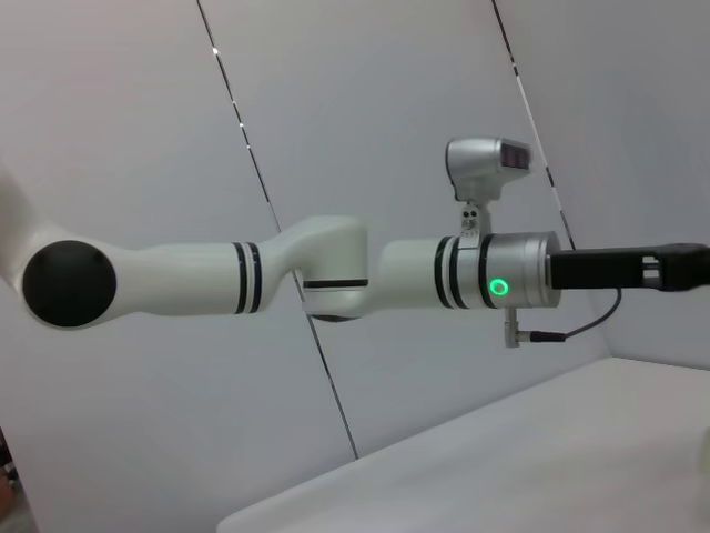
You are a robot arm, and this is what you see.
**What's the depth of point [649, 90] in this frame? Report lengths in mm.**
754 mm

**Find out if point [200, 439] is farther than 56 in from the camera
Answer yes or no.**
no

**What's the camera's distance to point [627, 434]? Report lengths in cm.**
69.6 cm

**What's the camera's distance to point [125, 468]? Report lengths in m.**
0.844 m

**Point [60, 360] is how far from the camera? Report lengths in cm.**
83.3 cm

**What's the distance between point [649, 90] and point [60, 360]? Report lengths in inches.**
29.9 in

